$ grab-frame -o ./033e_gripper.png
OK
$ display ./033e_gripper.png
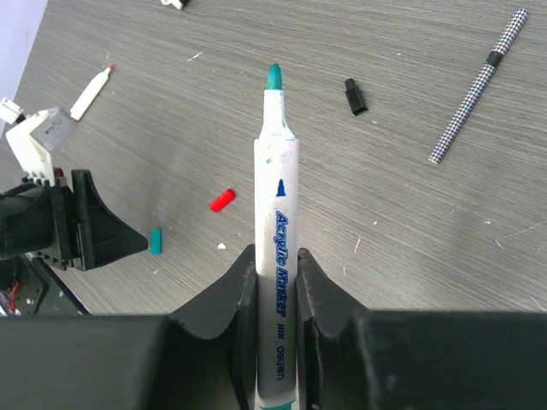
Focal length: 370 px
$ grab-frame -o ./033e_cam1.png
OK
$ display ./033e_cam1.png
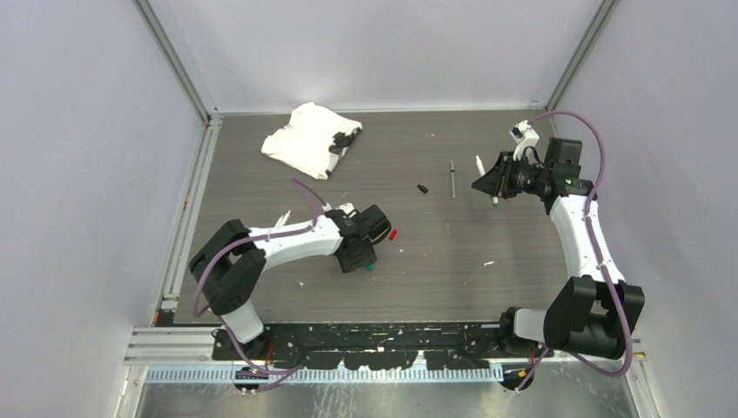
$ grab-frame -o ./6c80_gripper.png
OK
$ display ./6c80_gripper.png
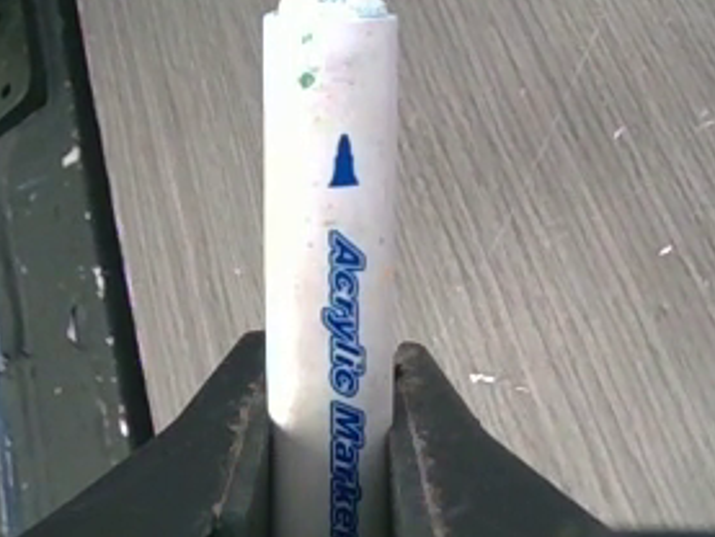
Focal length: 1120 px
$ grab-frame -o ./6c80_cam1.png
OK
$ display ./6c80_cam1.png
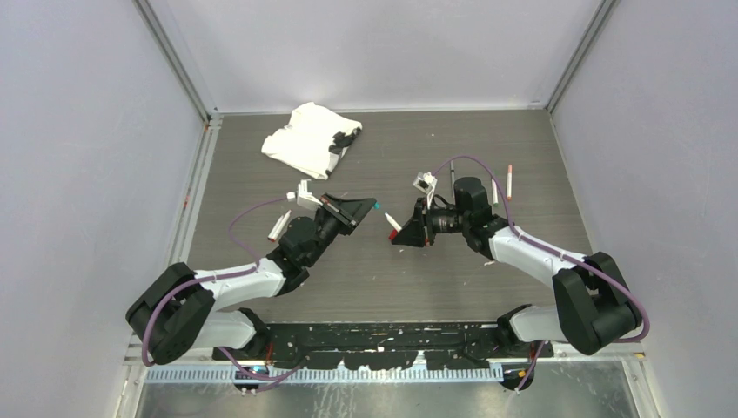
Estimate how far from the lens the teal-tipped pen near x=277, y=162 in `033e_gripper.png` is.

4.0 inches

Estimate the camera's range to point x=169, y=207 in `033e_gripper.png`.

17.9 inches

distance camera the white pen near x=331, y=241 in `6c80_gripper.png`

4.1 inches

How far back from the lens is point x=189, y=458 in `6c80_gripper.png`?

4.0 inches

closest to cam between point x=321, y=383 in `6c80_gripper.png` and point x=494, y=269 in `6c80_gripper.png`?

point x=321, y=383 in `6c80_gripper.png`

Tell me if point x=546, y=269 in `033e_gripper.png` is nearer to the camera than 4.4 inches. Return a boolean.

false

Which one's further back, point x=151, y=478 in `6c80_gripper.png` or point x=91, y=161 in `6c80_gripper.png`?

point x=91, y=161 in `6c80_gripper.png`

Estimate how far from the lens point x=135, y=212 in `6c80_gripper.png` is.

15.4 inches

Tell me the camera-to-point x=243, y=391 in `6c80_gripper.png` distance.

4.8 inches

